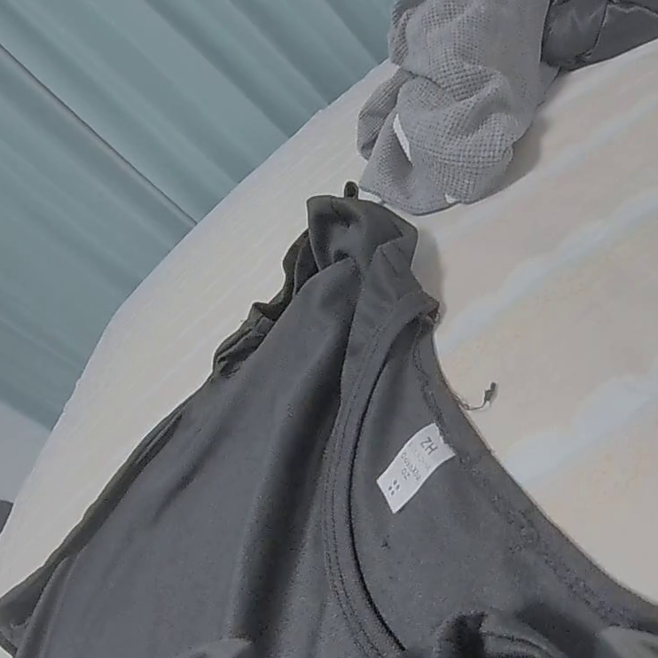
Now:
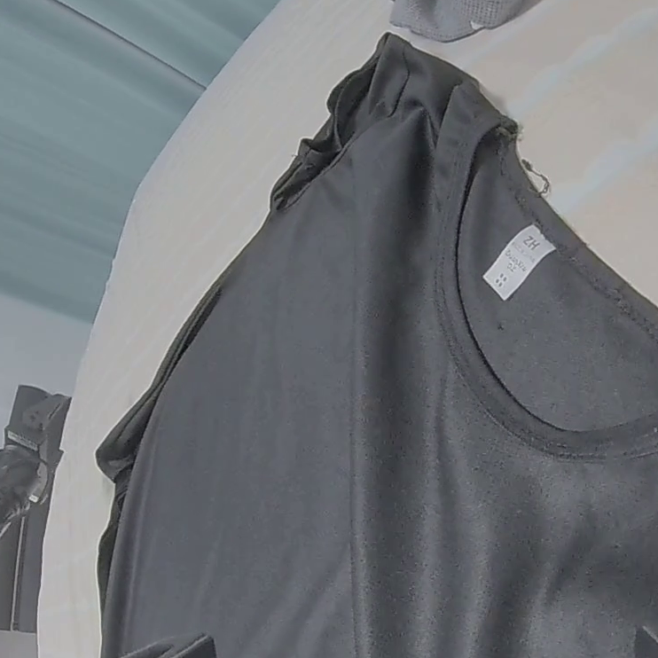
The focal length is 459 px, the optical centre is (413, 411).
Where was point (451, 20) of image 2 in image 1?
[424, 191]
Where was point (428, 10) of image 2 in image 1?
[401, 177]
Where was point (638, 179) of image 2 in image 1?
[650, 437]
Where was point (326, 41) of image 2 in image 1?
[303, 197]
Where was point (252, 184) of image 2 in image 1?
[202, 342]
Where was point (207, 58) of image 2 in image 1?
[203, 194]
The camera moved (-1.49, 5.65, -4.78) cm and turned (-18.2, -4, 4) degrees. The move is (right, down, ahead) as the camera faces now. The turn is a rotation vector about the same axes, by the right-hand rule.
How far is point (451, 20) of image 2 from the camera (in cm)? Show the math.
Match in image 1: (424, 191)
Lens distortion: too large to triangulate
Estimated depth ≈ 25.4 cm
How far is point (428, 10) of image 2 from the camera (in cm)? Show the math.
Match in image 1: (401, 177)
Lens distortion: too large to triangulate
Estimated depth ≈ 26.9 cm
